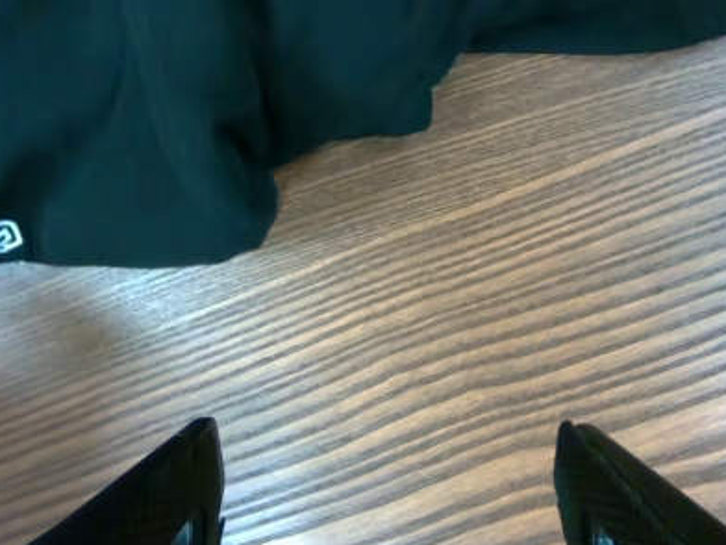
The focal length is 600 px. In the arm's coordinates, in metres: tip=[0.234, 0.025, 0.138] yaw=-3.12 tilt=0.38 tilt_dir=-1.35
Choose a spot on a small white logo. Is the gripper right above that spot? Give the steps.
Small white logo: at (2, 240)
Where the gripper would land: (433, 294)
Error right in the image ≈ -0.165 m
Error up in the image ≈ 0.023 m
Image right, in the arm's axes = (cos(yaw), sin(yaw)) = (cos(-3.12), sin(-3.12)) = (-1.000, -0.022)
Image up, in the arm's axes = (-sin(yaw), cos(yaw)) = (0.022, -1.000)
Move = error right × image right + error up × image up = -0.165 × (-1.000, -0.022) + 0.023 × (0.022, -1.000) = (0.166, -0.019) m
Target = tip + move = (0.234, 0.025) + (0.166, -0.019) = (0.400, 0.006) m
Distance to move = √(0.166² + (-0.019)²) = 0.167 m
Lined up (within 0.02 m)? 0.167 ≥ 0.02, so no
